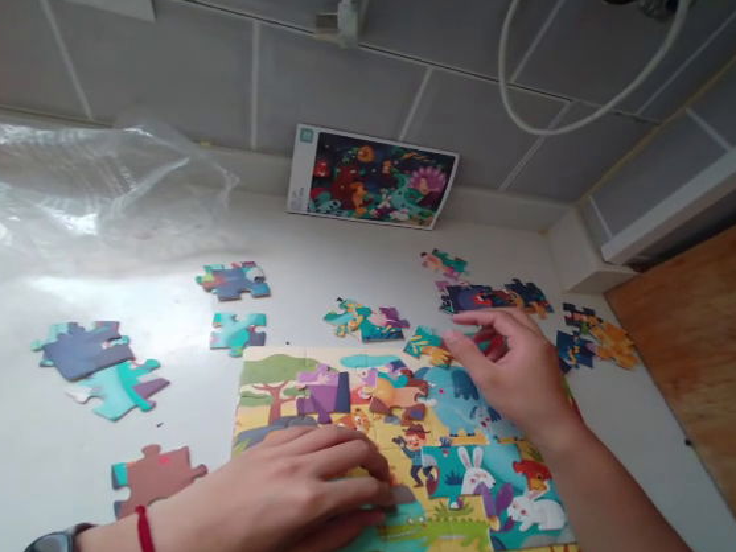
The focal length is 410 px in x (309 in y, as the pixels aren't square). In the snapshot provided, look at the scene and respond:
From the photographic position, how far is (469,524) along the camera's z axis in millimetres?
280

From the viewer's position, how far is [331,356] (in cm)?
36.5

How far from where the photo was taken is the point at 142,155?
0.37 metres

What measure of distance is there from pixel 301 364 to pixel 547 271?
363 mm

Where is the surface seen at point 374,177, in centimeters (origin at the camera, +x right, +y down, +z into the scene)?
(1.0, -14.4, 47.5)

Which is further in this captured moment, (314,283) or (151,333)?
(314,283)

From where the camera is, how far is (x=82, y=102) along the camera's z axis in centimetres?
42.3

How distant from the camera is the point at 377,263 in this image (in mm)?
468

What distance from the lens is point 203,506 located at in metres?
0.22

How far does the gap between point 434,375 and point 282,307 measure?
0.547 feet

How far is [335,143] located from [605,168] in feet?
1.09

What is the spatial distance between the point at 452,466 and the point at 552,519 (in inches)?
3.65

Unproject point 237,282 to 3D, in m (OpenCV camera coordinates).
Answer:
(-0.123, 0.010, 0.403)

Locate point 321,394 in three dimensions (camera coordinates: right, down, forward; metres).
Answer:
(-0.038, 0.131, 0.334)

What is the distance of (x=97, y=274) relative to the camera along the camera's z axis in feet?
1.26

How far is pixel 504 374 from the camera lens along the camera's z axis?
29.4 cm

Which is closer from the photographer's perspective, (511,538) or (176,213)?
(511,538)

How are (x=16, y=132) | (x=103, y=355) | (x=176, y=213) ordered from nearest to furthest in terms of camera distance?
(x=103, y=355) < (x=16, y=132) < (x=176, y=213)

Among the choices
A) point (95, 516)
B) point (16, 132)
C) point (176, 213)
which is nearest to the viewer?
point (95, 516)

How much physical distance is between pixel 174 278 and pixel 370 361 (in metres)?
0.21

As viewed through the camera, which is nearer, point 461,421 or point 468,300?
point 461,421

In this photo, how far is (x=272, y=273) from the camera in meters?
0.42

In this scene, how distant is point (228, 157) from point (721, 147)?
488 millimetres
